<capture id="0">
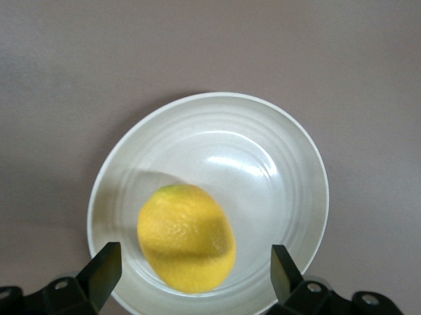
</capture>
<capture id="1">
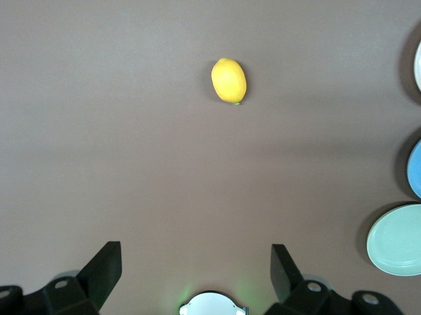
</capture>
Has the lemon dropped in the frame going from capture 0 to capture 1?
no

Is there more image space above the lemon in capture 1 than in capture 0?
no

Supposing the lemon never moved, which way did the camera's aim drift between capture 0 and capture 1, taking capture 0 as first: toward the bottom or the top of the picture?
the bottom

